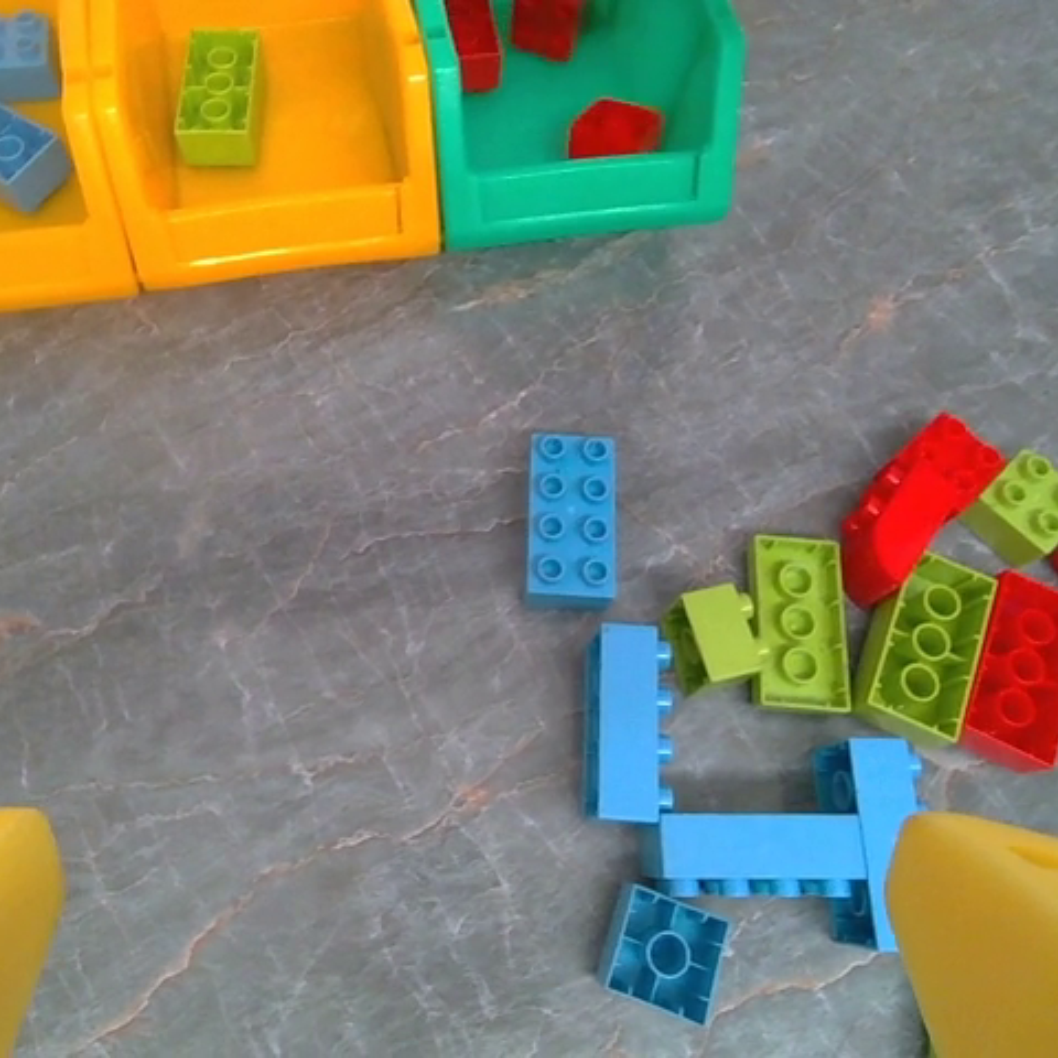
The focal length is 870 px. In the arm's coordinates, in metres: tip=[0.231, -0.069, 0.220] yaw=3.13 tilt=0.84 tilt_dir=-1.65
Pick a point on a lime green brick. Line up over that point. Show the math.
Lime green brick: pixel (219, 95)
Spot straight below the gripper: (436, 873)
Error right in the picture ~ -0.099 m
Error up in the picture ~ 0.318 m
Picture right, in the arm's axes = (cos(yaw), sin(yaw)) = (cos(3.13), sin(3.13)) = (-1.000, 0.012)
Picture up, in the arm's axes = (-sin(yaw), cos(yaw)) = (-0.012, -1.000)
Move = error right * picture right + error up * picture up = -0.099 * (-1.000, 0.012) + 0.318 * (-0.012, -1.000) = (0.095, -0.319) m
Goal = tip + move = (0.231, -0.069) + (0.095, -0.319) = (0.326, -0.388) m
Length of the move = sqrt(0.095**2 + (-0.319)**2) = 0.333 m
Lined up to begin with (within 0.02 m)? 0.333 >= 0.02, so no
